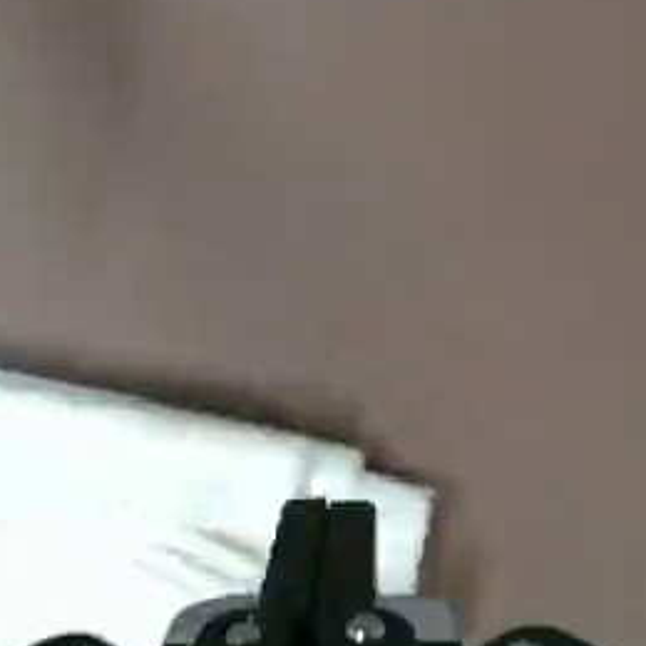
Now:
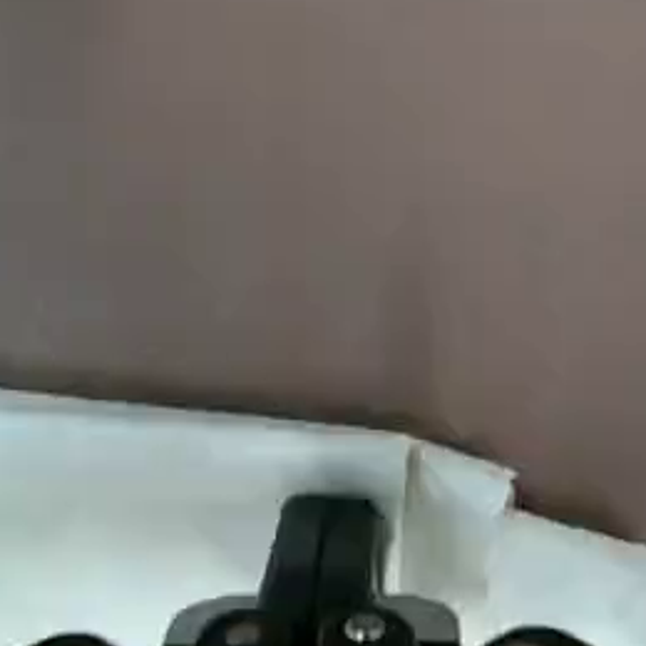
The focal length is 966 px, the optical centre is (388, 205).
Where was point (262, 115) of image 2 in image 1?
[250, 268]
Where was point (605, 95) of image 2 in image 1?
[417, 270]
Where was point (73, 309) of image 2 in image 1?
[149, 360]
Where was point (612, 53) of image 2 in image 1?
[422, 250]
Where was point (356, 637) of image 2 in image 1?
on the gripper
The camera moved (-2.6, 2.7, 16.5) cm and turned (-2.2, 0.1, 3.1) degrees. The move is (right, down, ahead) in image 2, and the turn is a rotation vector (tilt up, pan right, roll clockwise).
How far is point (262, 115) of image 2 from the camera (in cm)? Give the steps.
In image 1: (250, 268)
Lens distortion: small
Without the rotation = (250, 268) rotated by (2.2, -0.1, -3.1) degrees = (251, 238)
Parallax in y = 238 - 115 = 123 px
Pixels from centre = 238 - 205 = 33 px
Depth = (focal length * move down - pixels from centre * move ahead) / parallax = (966 * 2.7 - 33 * 16.5) / 123 = (2608.2 - 544.5) / 123 = 2063.7 / 123 = 16.8 cm
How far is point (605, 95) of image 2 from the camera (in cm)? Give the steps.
In image 1: (417, 270)
Lens distortion: small
Without the rotation = (417, 270) rotated by (2.2, -0.1, -3.1) degrees = (418, 231)
Parallax in x = 418 - 605 = -187 px
Pixels from centre = 418 - 388 = 30 px
Depth = (focal length * move right - pixels from centre * move ahead) / parallax = (966 * (-2.6) - 30 * 16.5) / (-187) = (-2511.6 - 495) / (-187) = -3006.6 / (-187) = 16.1 cm
